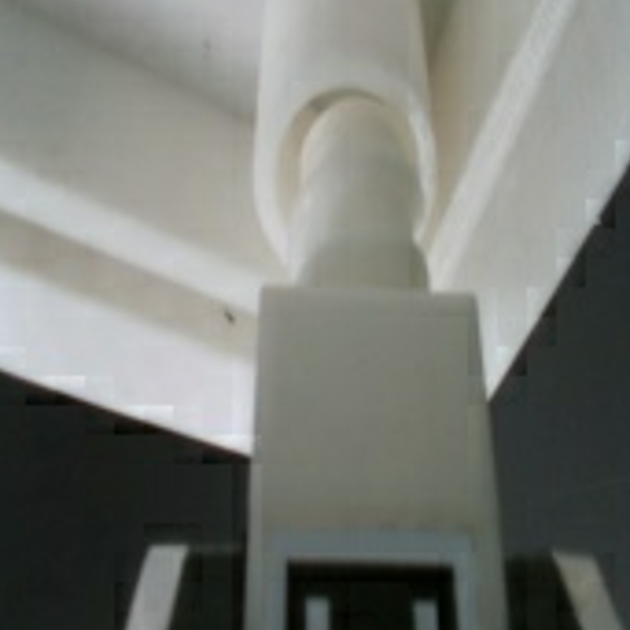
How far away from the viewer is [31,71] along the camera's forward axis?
116 millimetres

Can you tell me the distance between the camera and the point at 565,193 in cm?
10.6

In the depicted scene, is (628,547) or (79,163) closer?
(79,163)

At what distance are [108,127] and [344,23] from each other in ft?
0.168

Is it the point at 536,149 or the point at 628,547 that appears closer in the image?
the point at 536,149

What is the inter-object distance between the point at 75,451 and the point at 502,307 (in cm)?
14.4

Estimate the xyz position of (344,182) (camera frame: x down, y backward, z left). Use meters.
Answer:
(-0.011, -0.085, -0.004)

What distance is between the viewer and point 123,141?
11.8 cm

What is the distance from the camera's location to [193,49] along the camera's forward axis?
12.5 centimetres

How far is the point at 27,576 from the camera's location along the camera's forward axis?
23.7cm

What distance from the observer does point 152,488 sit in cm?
20.7

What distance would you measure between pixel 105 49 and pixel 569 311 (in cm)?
12.7

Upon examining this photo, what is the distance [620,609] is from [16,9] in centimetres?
25.1

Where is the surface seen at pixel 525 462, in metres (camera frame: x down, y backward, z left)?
(0.028, -0.198, -0.071)

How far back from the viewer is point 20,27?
0.391 feet

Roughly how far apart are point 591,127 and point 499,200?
0.66 inches

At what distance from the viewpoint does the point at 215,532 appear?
221 mm

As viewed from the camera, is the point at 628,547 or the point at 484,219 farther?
the point at 628,547

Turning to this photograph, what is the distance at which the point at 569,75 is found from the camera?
0.095 meters

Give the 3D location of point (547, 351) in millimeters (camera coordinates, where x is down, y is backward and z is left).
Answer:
(6, -171, -69)

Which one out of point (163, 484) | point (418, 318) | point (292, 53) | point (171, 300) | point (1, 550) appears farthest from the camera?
point (1, 550)

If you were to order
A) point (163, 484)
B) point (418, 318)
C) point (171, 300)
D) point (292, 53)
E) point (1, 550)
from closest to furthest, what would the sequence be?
point (418, 318), point (292, 53), point (171, 300), point (163, 484), point (1, 550)

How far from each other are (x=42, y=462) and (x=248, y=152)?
11.5 centimetres
